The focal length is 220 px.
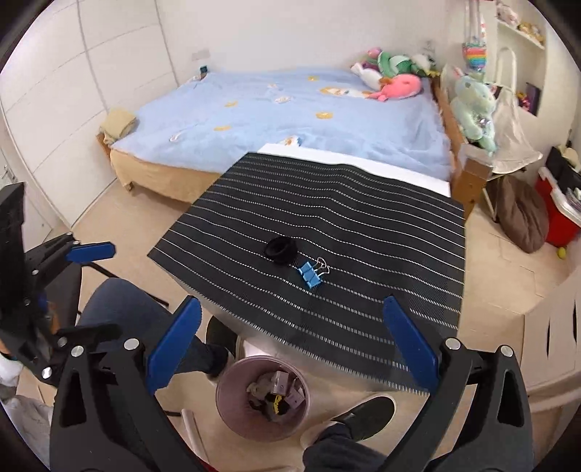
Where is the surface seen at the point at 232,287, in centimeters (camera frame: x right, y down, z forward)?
(-6.8, 6.2, 25.3)

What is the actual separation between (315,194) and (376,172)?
124 millimetres

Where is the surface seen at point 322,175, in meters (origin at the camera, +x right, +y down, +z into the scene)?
(0.055, -0.103, 0.370)

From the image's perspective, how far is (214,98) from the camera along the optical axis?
3.786 ft

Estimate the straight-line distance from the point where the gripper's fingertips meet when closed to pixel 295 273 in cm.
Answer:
12.4

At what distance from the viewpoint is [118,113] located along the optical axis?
1.001 m

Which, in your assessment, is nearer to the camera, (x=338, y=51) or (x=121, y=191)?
(x=338, y=51)

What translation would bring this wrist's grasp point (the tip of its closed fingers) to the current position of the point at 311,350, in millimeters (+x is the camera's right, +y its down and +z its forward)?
(20, 76, 68)

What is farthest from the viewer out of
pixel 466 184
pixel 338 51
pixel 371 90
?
pixel 338 51

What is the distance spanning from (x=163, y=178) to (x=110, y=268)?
61.6 cm

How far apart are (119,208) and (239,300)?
159.1cm

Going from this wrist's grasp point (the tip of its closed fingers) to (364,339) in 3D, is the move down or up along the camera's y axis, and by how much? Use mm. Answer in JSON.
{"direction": "down", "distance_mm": 67}

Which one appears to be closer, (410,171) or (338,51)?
(410,171)

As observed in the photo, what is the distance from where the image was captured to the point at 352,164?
383 millimetres

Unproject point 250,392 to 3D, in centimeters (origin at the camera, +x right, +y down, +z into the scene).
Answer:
(-11.6, 45.4, 52.3)

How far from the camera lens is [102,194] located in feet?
4.850

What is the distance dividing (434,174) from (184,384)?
92.7 centimetres

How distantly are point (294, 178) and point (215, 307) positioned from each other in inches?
9.45

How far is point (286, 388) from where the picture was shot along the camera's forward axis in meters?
0.494

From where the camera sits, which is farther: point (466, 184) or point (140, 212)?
point (140, 212)

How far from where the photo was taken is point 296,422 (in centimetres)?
36.4

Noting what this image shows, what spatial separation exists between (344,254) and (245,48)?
188.5 centimetres

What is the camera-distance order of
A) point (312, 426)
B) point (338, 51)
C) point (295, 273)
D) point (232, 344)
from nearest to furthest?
point (295, 273)
point (312, 426)
point (232, 344)
point (338, 51)

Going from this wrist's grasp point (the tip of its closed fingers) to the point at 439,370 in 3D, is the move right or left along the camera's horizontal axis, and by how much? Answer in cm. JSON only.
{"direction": "right", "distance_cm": 5.2}

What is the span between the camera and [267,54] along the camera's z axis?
4.226 feet

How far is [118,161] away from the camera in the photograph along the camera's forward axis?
1072mm

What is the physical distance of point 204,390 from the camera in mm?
558
